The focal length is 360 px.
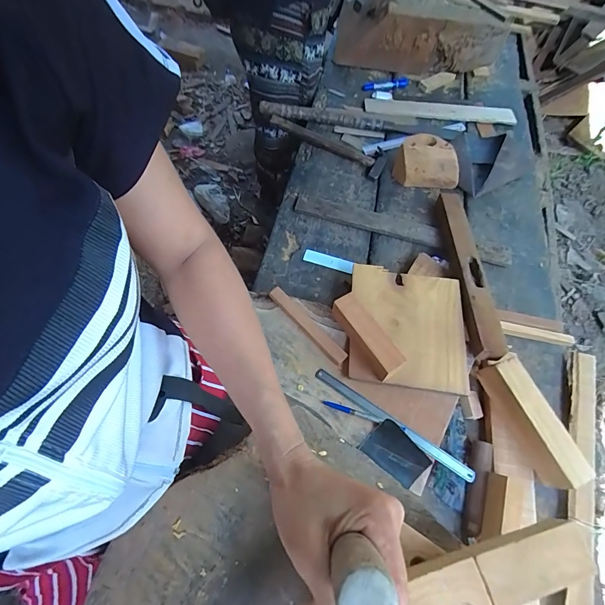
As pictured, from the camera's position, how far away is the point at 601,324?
137.6cm

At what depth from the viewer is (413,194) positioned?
2.967ft

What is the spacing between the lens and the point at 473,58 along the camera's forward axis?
99.0cm

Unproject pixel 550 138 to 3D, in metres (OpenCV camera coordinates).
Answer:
(1.222, -0.810, 1.772)

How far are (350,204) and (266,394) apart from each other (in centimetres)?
68.9

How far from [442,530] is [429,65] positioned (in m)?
1.167

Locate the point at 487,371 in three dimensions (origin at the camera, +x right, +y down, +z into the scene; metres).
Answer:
(0.332, 0.124, 0.644)

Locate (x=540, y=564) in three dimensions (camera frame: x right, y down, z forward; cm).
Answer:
(22.0, 24.3, 33.3)

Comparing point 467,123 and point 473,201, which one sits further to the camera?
point 467,123

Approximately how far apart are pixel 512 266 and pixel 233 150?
1.374m

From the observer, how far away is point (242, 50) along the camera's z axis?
3.046 feet

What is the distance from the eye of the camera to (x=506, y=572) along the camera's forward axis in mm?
328

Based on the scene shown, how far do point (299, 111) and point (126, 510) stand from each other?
954 mm

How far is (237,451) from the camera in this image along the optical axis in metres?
0.422

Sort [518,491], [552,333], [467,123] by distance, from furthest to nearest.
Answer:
1. [467,123]
2. [552,333]
3. [518,491]

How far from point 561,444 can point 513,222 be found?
1.710 feet

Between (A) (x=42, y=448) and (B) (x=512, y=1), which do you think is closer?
(A) (x=42, y=448)

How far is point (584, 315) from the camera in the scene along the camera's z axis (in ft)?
4.587

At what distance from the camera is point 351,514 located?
0.219m

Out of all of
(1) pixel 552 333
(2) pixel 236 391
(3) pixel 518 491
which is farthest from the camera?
(1) pixel 552 333

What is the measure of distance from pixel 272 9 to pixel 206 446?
95.9cm

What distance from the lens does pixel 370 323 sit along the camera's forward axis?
24.00 inches

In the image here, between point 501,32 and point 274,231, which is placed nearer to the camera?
point 274,231
